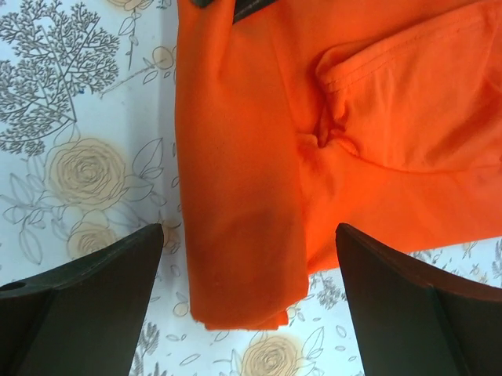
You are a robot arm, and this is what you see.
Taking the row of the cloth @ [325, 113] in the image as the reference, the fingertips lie below it.
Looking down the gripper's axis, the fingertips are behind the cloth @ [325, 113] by 3.3 inches.
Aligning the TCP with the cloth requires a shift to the right.
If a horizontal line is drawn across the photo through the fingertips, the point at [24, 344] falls below it.
